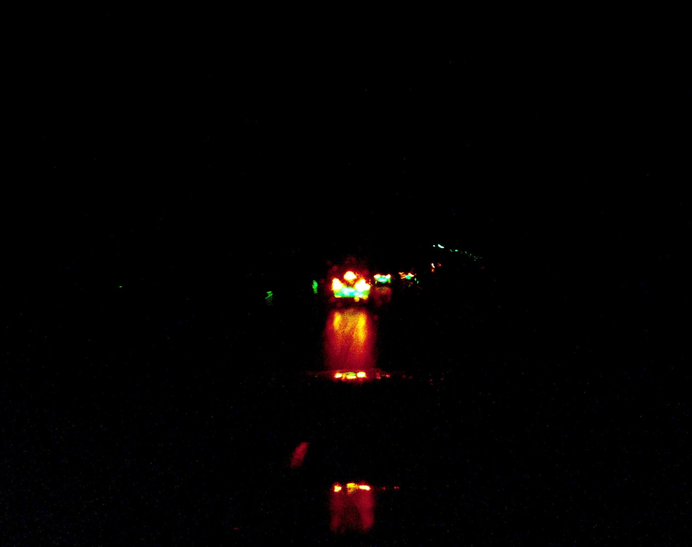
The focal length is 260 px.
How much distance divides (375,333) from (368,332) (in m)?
0.41

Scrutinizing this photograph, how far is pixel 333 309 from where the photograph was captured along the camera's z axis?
1161cm

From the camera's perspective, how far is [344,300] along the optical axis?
469 inches

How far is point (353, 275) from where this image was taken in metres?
12.3

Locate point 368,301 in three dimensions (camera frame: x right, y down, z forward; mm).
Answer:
(854, 1433, 12559)

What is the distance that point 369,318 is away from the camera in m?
8.52

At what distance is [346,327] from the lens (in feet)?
23.7

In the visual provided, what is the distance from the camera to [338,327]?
23.4 ft

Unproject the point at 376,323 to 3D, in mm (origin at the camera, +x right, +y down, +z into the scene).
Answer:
(774, 1520, 7740)

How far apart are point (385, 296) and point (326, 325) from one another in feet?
28.7

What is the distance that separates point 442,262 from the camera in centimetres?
1938

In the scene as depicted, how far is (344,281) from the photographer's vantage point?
12.0 meters

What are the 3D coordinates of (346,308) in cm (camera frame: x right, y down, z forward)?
(-21, 157, 1142)

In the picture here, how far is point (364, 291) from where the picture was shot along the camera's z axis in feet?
39.7
